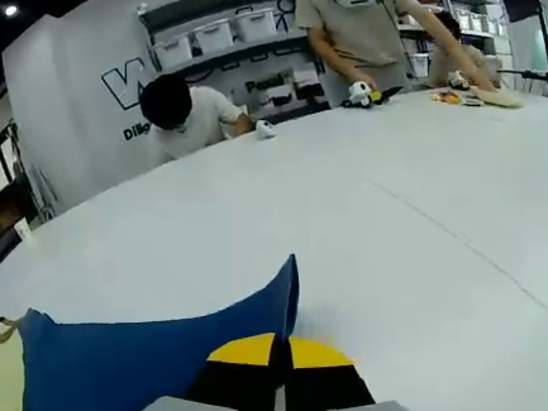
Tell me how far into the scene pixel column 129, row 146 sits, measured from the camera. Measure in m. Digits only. 2.317
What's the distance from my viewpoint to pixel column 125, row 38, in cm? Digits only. 193.1
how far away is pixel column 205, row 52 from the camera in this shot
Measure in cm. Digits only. 174.5
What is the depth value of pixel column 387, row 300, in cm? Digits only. 17.6
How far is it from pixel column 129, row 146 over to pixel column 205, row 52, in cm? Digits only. 121.1
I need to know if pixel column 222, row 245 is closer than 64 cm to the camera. yes
